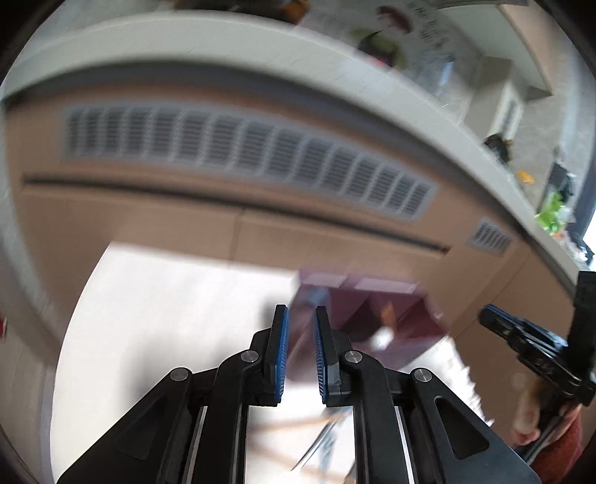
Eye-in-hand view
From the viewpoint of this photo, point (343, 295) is 9.4 inches away.
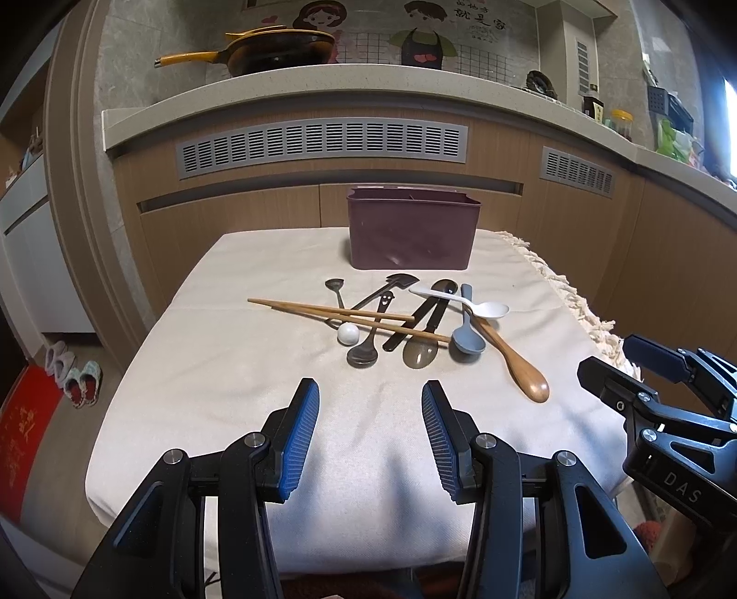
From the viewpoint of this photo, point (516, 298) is 13.8 inches away.
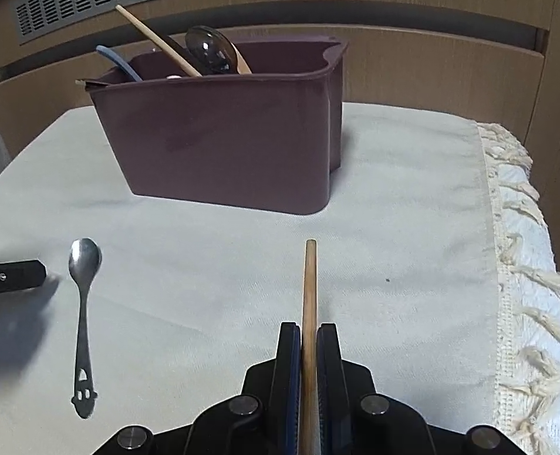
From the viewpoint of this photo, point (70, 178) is 13.4 inches away.
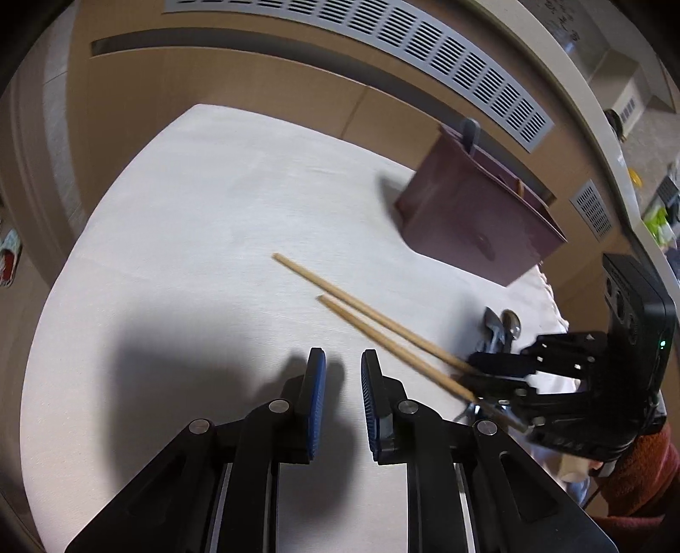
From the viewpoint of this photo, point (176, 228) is 5.9 inches away.
